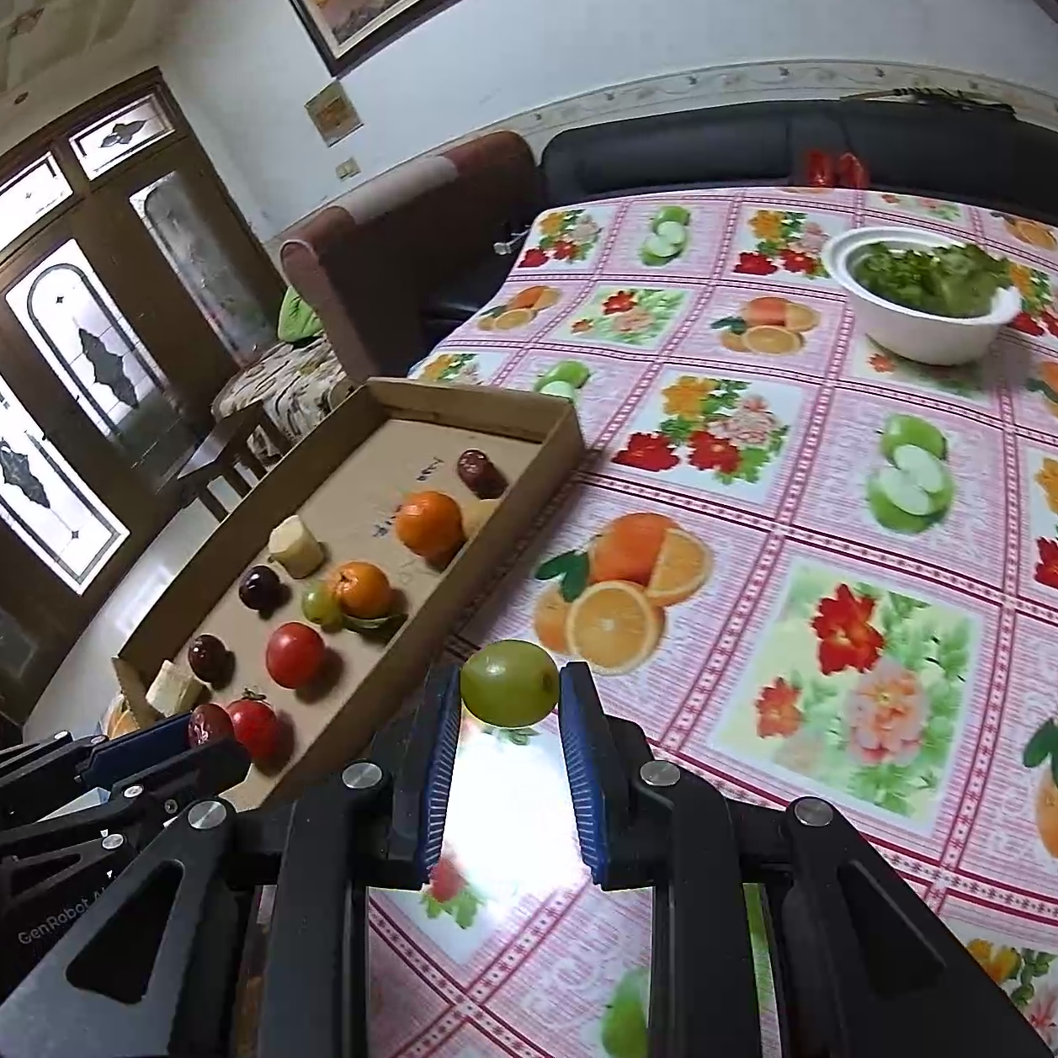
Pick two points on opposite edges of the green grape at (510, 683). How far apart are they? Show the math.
Physical span: about 2.3 cm
Edge pixels: (510, 639), (510, 730)
Apparent span = 730 - 639 = 91 px
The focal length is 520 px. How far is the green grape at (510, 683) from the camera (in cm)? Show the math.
Depth = focal length * physical span / apparent span = 520 * 2.3 / 91 = 13.1 cm
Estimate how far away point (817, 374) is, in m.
0.28
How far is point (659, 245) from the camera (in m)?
0.43
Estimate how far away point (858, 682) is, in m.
0.16
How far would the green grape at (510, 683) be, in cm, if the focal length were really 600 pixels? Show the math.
Depth = focal length * physical span / apparent span = 600 * 2.3 / 91 = 15.2 cm
